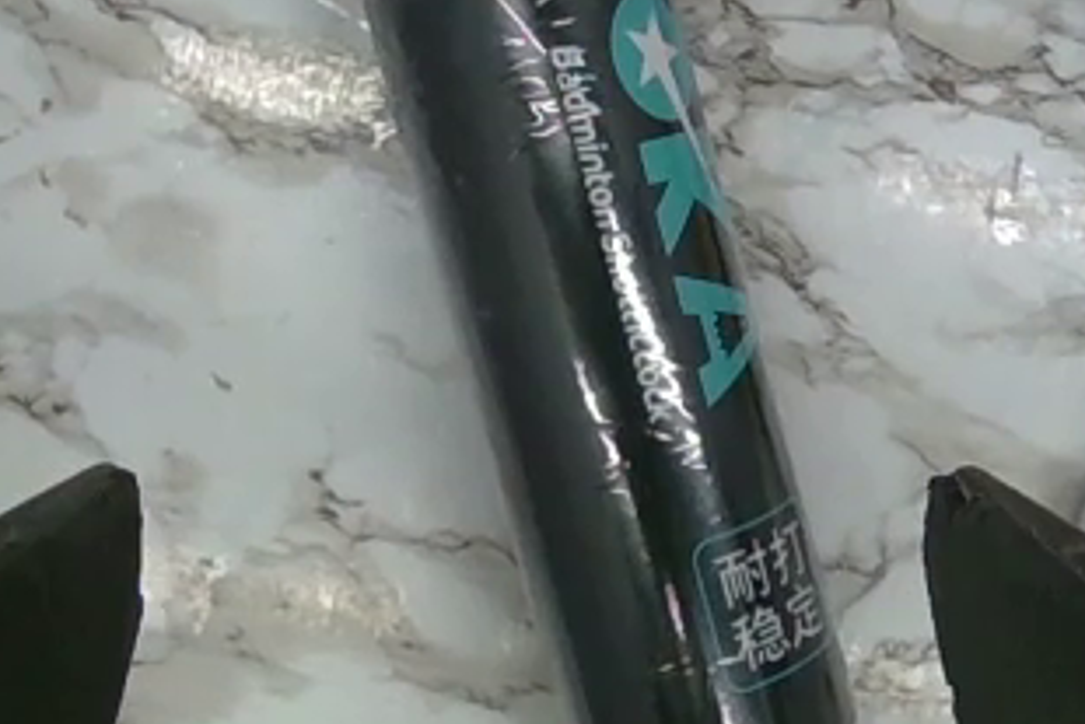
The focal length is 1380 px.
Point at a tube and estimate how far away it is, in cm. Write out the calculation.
Pixel: (575, 337)
Edges: (472, 356), (740, 287)
Apparent span = sqrt((740 - 472)^2 + (356 - 287)^2) = 277 px
Real span ≈ 5.9 cm
Depth = focal length * real span / apparent span = 1380 * 5.9 / 277 = 29.4 cm
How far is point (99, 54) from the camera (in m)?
0.335
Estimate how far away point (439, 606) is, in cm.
35.0
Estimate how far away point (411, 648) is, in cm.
35.1
